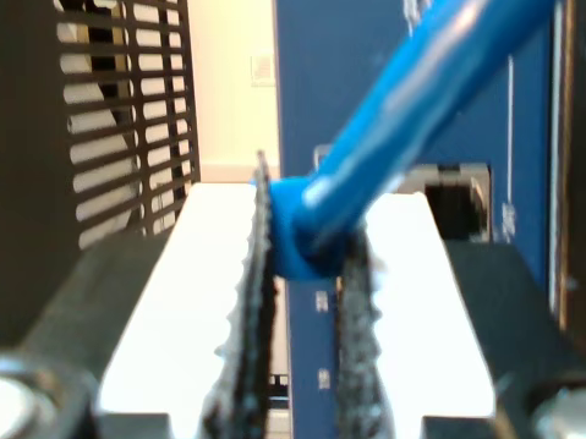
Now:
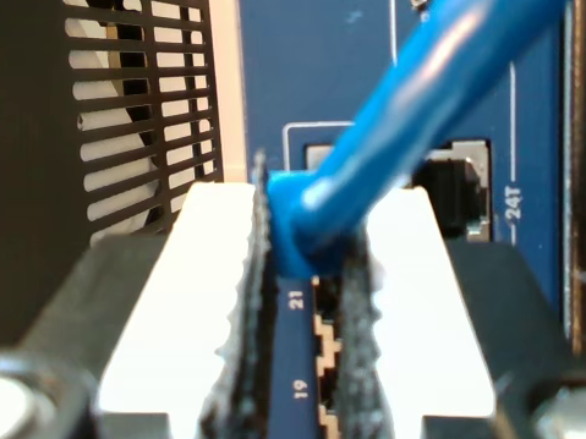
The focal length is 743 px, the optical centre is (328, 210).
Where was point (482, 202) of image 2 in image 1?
[483, 220]
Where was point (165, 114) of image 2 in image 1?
[147, 115]
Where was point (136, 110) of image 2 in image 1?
[120, 112]
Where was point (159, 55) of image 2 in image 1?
[141, 58]
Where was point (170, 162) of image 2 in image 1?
[151, 162]
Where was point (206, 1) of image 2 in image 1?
[184, 4]
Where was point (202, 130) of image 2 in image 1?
[180, 131]
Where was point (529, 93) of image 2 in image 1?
[523, 128]
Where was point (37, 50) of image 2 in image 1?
[30, 55]
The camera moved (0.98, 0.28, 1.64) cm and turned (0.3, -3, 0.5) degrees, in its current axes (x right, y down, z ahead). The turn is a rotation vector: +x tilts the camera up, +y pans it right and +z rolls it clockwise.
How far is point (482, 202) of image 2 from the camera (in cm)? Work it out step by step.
Same point in image 1: (483, 220)
Lens distortion: small
Corrected for the turn = (483, 220) rotated by (-0.3, 3, -0.5) degrees = (524, 222)
Disparity in x = 524 − 482 = 42 px
Pixels from centre = 524 − 328 = 196 px
Depth = (focal length × move right − pixels from centre × move ahead) / disparity = (743 × 0.98 − 196 × 1.64) / 42 = (728.14 − 321.44) / 42 = 406.7 / 42 = 9.7 cm
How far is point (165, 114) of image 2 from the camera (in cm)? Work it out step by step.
Same point in image 1: (147, 115)
Lens distortion: small
Corrected for the turn = (147, 115) rotated by (-0.3, 3, -0.5) degrees = (187, 121)
Disparity in x = 187 − 165 = 22 px
Pixels from centre = 187 − 328 = -141 px
Depth = (focal length × move right − pixels from centre × move ahead) / disparity = (743 × 0.98 − (-141) × 1.64) / 22 = (728.14 − (-231.24)) / 22 = 959.38 / 22 = 43.6 cm
